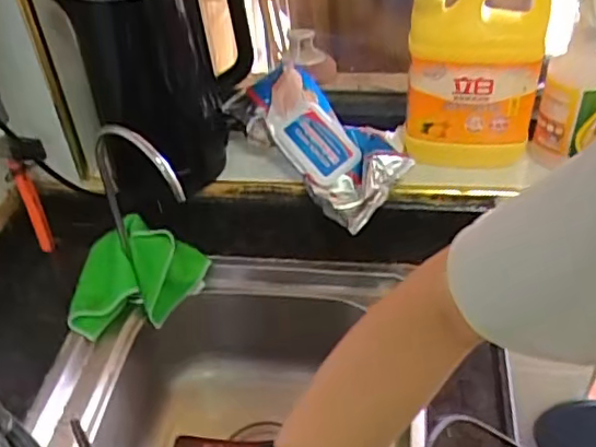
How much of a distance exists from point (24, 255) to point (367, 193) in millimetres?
447

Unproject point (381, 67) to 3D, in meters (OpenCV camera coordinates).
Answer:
(0.137, -0.257, 1.054)

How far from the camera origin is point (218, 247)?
83.9 centimetres

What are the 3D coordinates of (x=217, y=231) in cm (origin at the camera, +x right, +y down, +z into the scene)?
(-10.5, 1.0, 83.5)

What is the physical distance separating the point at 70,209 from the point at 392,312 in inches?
23.96

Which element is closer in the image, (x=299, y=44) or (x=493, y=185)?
(x=493, y=185)

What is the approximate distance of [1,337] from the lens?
71.0 centimetres

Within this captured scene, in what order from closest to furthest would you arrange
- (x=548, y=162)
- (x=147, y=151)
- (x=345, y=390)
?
(x=345, y=390) < (x=147, y=151) < (x=548, y=162)

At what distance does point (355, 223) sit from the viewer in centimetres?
73.9

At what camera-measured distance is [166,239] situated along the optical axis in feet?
2.56

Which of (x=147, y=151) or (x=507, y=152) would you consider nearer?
(x=147, y=151)

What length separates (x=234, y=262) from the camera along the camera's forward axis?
0.80 metres

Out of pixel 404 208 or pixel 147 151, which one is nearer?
pixel 147 151

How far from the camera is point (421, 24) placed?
0.73m

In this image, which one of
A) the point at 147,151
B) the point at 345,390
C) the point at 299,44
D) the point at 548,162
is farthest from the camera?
the point at 299,44

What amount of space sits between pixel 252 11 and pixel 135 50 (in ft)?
5.76

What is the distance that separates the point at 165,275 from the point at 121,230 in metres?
0.07

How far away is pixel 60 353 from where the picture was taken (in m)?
0.72

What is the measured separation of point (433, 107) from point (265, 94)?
222 mm

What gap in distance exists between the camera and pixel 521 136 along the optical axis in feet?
2.58

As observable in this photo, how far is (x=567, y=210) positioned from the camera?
31.4 cm

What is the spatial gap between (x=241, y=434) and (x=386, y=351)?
48.9 centimetres

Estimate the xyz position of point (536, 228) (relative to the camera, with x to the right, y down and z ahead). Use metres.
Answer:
(0.123, 0.003, 0.330)
